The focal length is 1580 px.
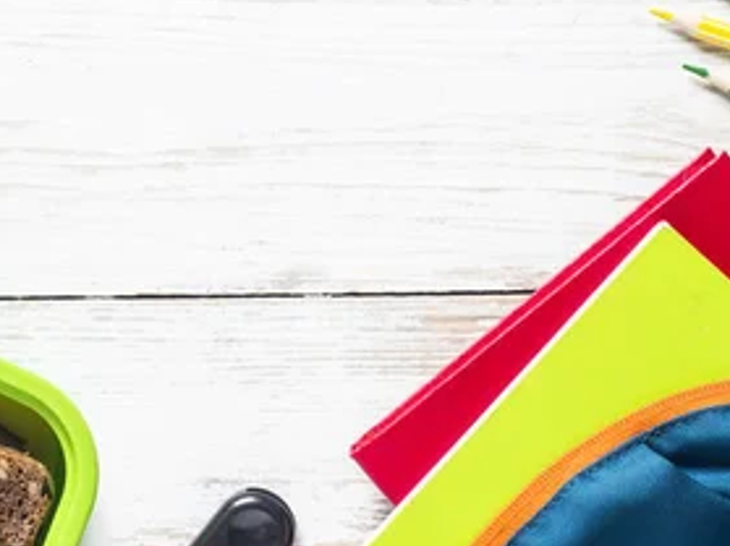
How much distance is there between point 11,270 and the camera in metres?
0.75

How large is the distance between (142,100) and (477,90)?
160 mm

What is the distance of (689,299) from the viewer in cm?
68

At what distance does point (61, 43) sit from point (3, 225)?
0.09 meters

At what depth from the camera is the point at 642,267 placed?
67cm

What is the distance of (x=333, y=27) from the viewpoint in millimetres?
752

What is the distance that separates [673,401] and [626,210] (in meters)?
0.13

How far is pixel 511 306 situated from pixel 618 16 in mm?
148

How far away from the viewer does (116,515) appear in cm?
75

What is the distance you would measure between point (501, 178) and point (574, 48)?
2.8 inches

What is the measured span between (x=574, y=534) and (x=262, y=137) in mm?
237

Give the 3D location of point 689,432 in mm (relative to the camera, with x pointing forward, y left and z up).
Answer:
(663, -133, -65)

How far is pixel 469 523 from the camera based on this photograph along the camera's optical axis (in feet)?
2.19

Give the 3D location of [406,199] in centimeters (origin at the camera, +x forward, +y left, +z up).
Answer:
(75, -2, 3)

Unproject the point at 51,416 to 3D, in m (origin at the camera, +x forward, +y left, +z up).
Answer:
(0.65, 0.13, -0.06)

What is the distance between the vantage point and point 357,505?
0.75 metres

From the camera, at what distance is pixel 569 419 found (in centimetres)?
67

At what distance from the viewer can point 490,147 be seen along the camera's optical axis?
2.49ft
